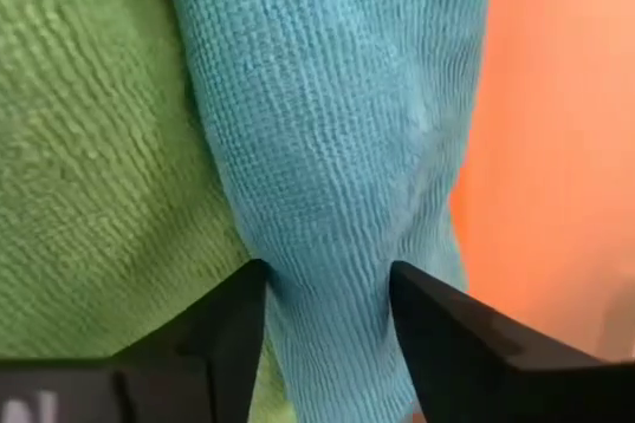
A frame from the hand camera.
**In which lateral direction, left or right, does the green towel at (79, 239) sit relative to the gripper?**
left

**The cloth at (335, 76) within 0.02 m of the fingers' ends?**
no

